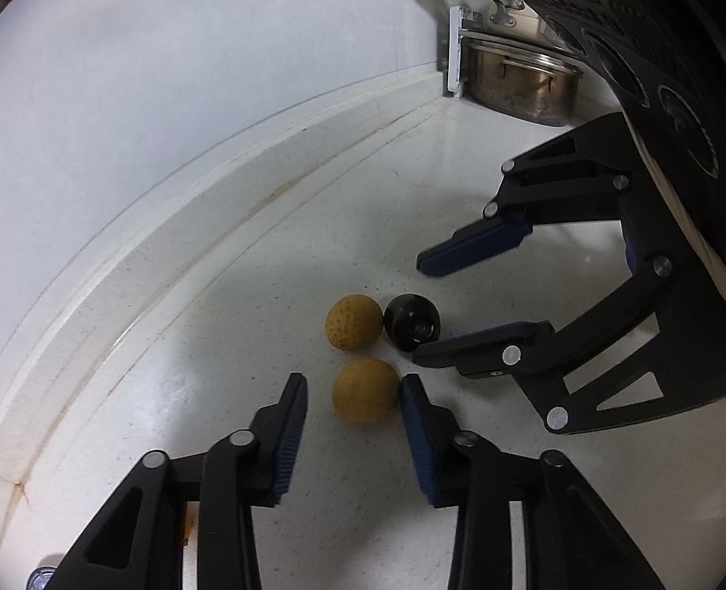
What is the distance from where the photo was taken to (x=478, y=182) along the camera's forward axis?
0.238 m

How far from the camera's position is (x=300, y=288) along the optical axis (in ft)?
0.569

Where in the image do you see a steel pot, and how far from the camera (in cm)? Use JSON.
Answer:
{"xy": [526, 87], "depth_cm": 31.2}

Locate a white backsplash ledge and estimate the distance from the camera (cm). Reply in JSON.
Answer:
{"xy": [169, 226], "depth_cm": 16.5}

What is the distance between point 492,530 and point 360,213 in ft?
0.666

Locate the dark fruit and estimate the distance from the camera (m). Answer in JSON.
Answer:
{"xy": [412, 322], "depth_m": 0.134}

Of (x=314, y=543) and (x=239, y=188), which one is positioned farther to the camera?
(x=239, y=188)

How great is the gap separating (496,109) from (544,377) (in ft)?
1.474

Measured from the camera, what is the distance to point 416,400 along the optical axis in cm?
9.8

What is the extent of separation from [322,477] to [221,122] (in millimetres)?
226

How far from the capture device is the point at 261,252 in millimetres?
195

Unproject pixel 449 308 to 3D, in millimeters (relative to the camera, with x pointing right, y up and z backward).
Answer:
(46, -7, -159)

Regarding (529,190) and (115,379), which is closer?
(529,190)

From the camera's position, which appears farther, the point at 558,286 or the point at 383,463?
the point at 558,286

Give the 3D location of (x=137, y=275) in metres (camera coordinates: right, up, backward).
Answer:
(-0.144, 0.014, -0.156)

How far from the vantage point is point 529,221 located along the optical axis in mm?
112

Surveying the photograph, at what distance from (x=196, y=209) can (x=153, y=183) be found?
36 millimetres

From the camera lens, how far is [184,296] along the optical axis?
0.175 meters

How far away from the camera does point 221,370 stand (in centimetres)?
14.2

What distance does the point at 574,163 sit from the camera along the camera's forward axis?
3.72 inches
